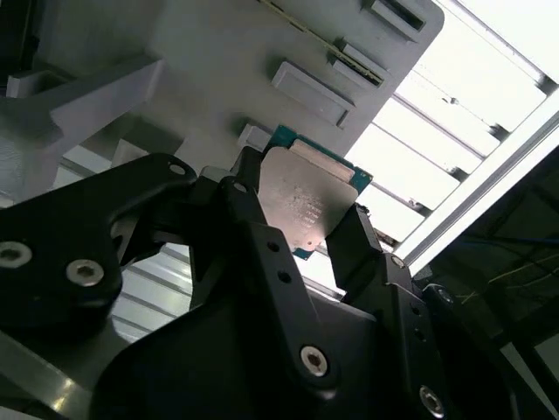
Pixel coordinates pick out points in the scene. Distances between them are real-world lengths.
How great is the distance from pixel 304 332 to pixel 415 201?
9.73 inches

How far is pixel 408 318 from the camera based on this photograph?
8.7 centimetres

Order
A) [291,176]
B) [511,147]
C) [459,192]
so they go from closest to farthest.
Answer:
1. [291,176]
2. [511,147]
3. [459,192]

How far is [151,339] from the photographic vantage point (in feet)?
0.20

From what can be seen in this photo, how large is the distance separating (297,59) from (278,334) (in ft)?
0.66

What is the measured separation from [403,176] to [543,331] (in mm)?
1262

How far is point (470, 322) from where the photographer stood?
10.2 cm

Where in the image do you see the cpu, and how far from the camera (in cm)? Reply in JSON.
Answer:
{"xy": [306, 206], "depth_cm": 14.6}

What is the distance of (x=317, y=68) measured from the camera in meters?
0.23

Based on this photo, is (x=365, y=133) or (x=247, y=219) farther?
(x=365, y=133)

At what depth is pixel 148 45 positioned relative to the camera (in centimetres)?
22.3

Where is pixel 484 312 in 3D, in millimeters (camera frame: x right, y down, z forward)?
(880, 446, 1462)

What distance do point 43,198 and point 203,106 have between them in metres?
0.18

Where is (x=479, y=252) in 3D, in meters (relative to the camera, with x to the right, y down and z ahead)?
(0.754, 0.165, 1.281)

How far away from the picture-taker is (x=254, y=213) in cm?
9.8

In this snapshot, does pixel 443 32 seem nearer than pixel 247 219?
No

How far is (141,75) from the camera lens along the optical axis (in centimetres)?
20.5

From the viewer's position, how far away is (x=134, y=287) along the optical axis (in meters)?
0.35
